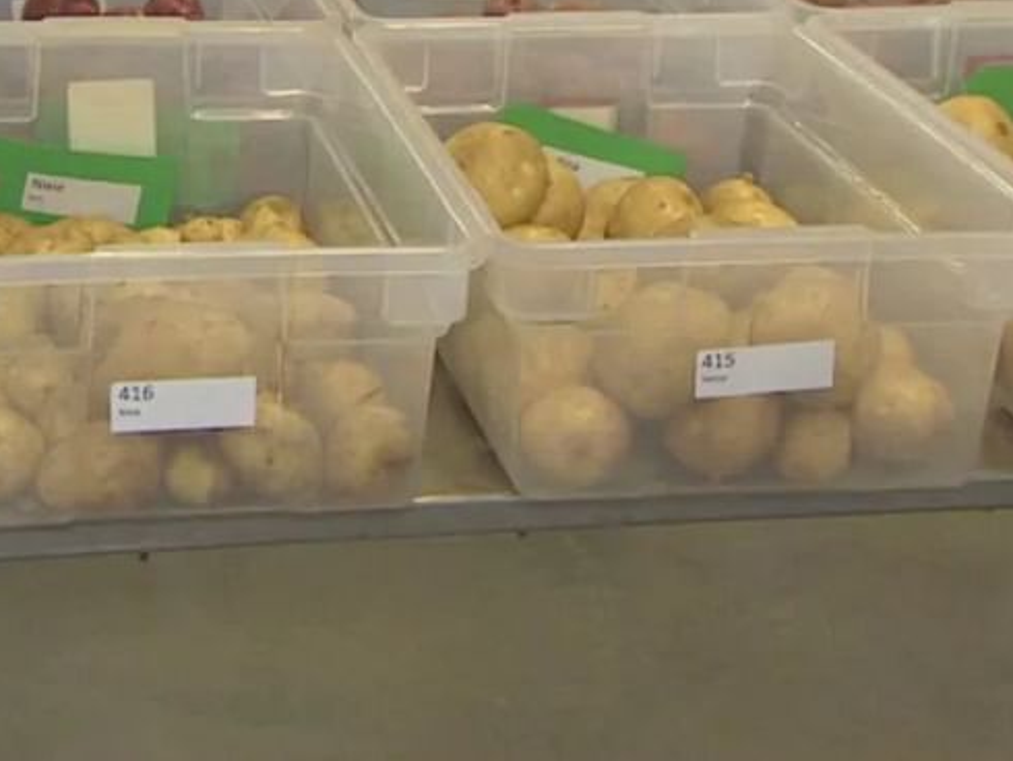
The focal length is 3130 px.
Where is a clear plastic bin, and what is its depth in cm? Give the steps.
Position in the image: (679, 300)
Endpoints: (362, 46), (995, 350)
Apparent size = √((995 − 362)² + (350 − 46)²) = 702 px
True size ≈ 47.8 cm
Depth = focal length × true size / apparent size = 3130 × 47.8 / 702 = 213.1 cm
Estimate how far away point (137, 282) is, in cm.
203.8
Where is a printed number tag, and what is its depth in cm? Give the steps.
Position in the image: (180, 404)
Endpoints: (110, 408), (253, 402)
Apparent size = √((253 − 110)² + (408 − 402)²) = 143 px
True size ≈ 9.3 cm
Depth = focal length × true size / apparent size = 3130 × 9.3 / 143 = 203.6 cm
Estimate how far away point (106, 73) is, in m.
2.485
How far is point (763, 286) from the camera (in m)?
2.116
